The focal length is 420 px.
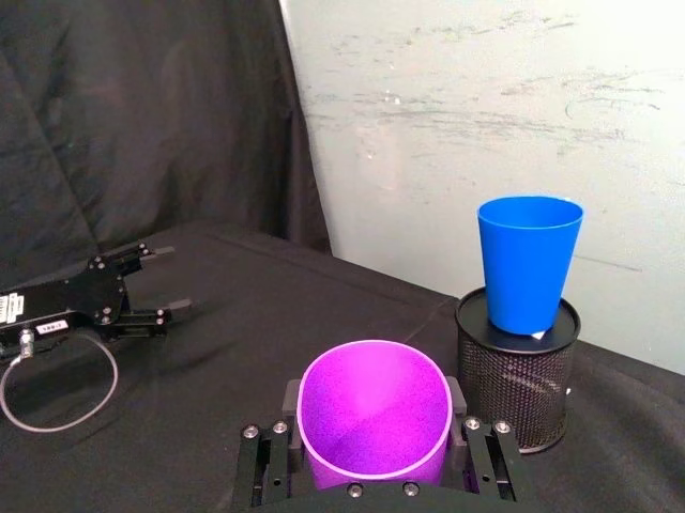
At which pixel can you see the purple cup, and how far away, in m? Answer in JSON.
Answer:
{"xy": [375, 410], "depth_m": 0.167}

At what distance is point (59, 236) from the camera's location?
717 mm

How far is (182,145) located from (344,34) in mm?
382

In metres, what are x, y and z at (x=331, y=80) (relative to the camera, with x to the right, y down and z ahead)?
(-0.022, -0.375, 0.890)

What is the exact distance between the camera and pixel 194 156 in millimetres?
831

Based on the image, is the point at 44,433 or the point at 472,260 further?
the point at 472,260

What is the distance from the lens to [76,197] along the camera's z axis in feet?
2.357

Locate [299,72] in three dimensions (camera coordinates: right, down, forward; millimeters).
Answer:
(-97, -419, 950)

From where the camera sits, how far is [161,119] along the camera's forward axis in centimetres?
77.7

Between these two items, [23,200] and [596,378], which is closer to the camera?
[596,378]

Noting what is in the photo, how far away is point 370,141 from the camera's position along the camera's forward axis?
876 mm

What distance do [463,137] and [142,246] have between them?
0.538m

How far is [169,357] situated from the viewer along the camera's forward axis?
1.532 feet

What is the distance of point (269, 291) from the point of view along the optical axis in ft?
1.893

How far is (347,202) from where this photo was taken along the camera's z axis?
101.1 cm

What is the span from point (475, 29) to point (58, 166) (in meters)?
0.700

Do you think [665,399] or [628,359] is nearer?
[665,399]

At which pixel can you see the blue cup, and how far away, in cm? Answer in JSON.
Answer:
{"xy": [530, 262], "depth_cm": 25.5}

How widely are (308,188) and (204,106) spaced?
303 mm
